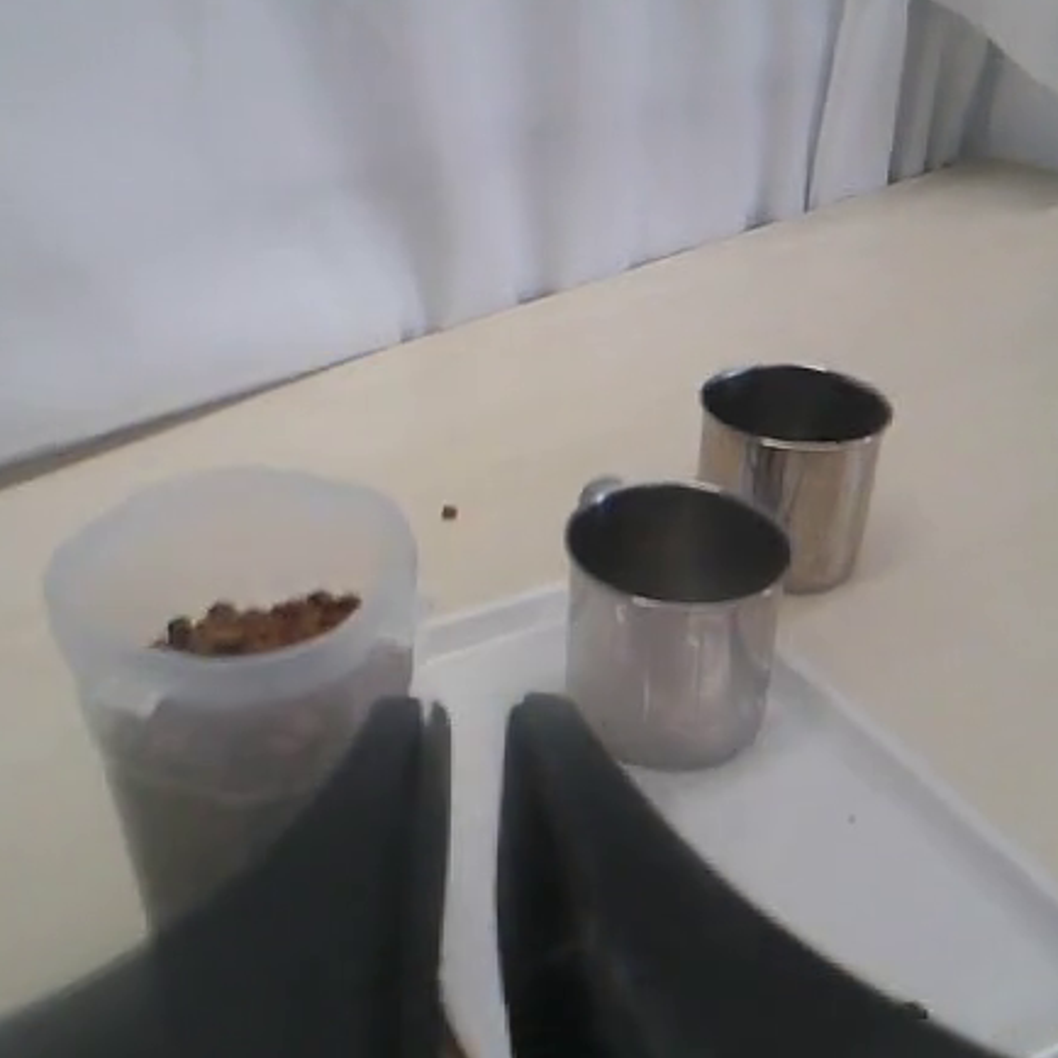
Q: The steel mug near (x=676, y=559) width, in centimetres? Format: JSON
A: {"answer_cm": 7.2}
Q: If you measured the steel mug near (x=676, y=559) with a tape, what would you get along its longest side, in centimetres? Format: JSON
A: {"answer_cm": 11.0}
